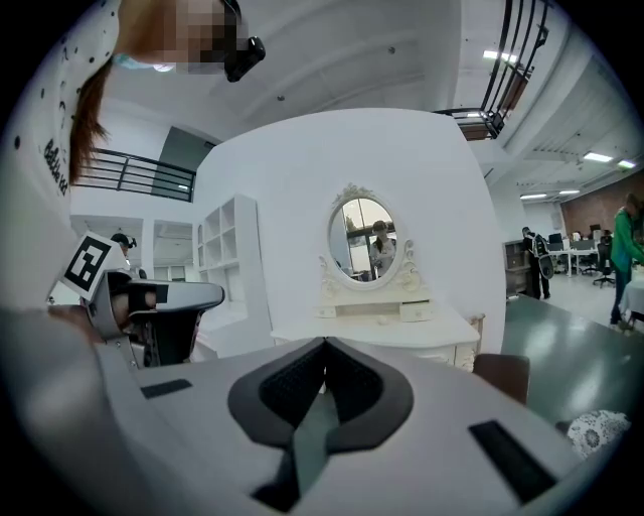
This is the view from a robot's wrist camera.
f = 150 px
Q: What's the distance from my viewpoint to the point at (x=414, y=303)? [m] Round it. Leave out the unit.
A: 0.70
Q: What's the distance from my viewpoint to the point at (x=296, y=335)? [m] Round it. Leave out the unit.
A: 0.75
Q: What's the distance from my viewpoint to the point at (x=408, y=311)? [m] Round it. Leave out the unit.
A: 0.66
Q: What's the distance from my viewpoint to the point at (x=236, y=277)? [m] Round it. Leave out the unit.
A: 1.61
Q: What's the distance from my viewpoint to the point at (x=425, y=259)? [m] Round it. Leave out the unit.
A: 0.80
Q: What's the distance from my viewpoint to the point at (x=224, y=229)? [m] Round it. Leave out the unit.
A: 1.36
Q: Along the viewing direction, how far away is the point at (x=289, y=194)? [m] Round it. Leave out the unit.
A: 1.25
